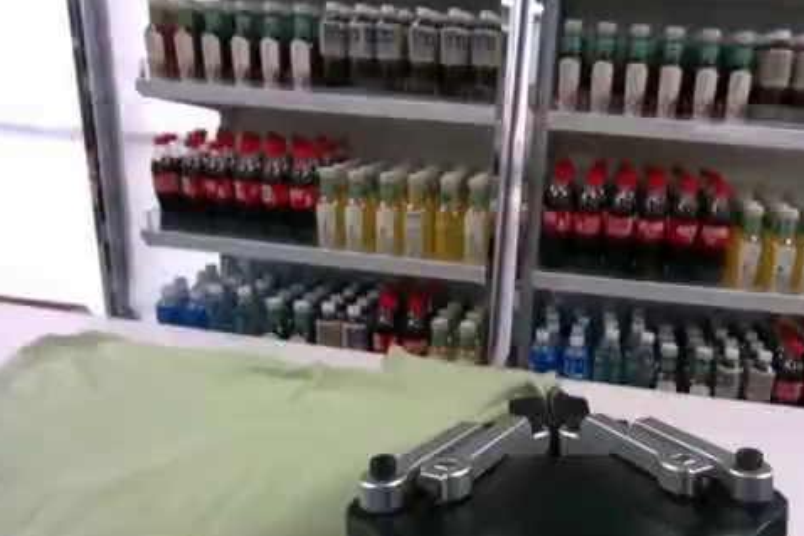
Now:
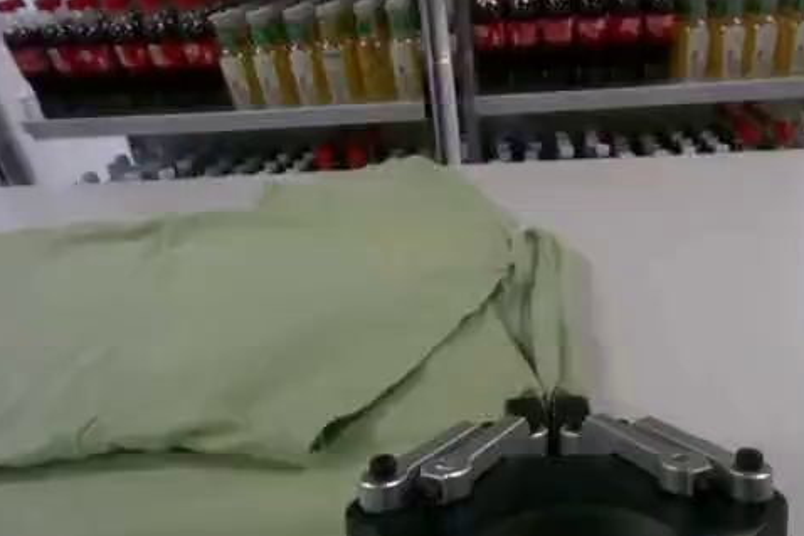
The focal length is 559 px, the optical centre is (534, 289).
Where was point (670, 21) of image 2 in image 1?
[725, 232]
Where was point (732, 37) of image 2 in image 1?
[783, 255]
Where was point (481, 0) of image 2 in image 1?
[554, 189]
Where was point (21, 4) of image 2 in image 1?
[173, 138]
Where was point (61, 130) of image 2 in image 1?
[170, 240]
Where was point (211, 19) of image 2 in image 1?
[318, 171]
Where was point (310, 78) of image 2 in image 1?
[390, 231]
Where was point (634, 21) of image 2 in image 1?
[691, 227]
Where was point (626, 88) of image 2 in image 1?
[676, 285]
